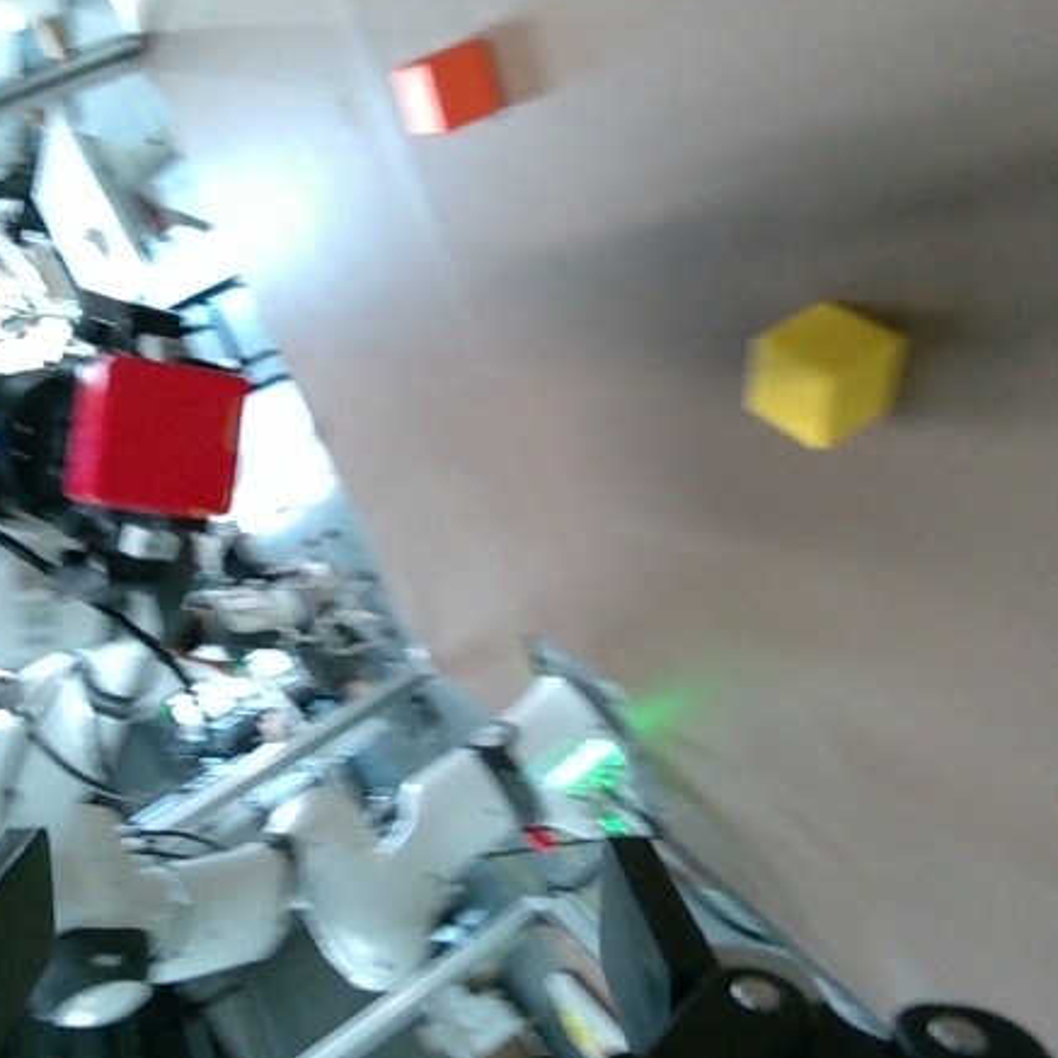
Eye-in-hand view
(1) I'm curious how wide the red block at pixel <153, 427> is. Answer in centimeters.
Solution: 4.9 cm
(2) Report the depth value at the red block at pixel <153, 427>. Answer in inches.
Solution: 11.0 in
